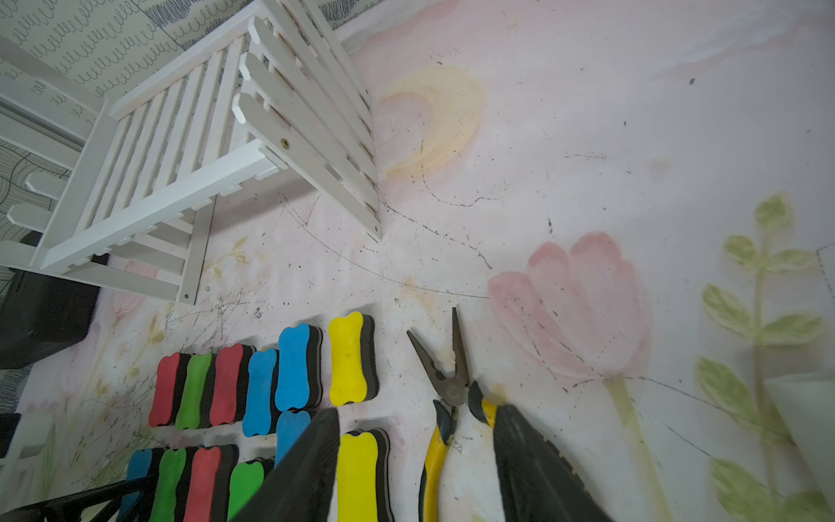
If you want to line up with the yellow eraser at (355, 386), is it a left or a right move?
Left.
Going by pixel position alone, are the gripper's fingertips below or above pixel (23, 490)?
Above.
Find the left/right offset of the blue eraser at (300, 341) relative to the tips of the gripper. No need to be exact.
111 millimetres left.
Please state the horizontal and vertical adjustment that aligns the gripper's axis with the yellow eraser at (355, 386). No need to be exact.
50 millimetres left / 111 millimetres down.
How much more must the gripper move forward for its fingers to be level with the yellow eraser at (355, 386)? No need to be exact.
108 millimetres.
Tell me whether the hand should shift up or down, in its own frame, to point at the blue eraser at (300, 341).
Down.
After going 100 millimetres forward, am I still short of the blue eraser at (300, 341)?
Yes.
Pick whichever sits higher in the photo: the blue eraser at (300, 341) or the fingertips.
The blue eraser at (300, 341).
